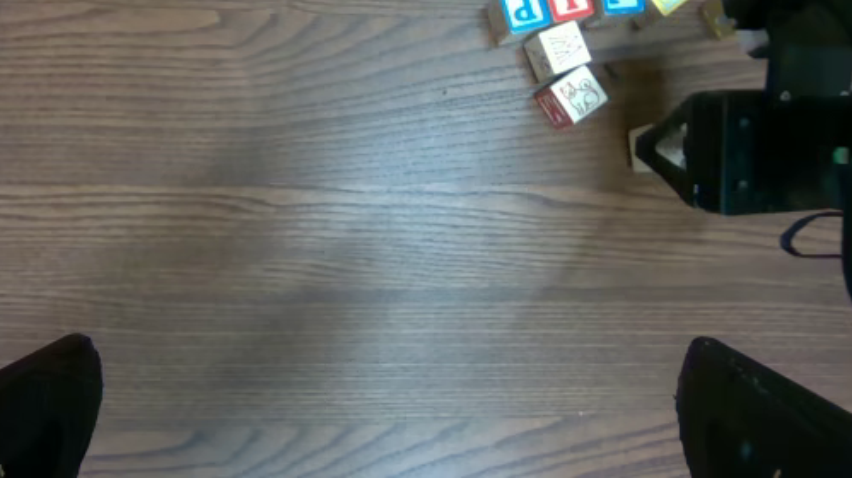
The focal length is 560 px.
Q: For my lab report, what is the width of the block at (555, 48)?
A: roughly 1.5 inches
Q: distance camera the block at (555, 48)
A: roughly 14.8 inches
